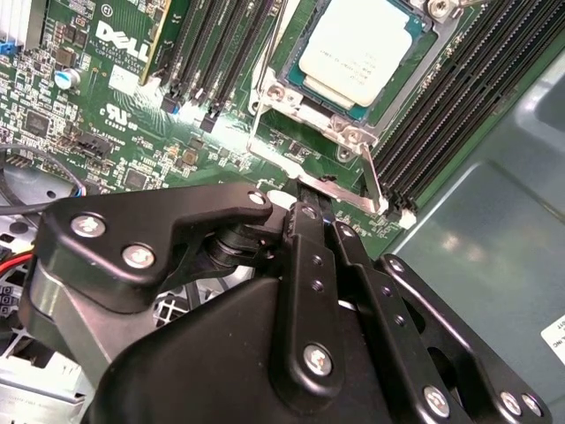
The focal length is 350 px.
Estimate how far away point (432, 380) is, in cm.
7.1
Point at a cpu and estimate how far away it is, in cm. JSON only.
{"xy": [359, 47], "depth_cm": 16.2}
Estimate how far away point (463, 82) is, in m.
0.177
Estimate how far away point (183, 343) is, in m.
0.060
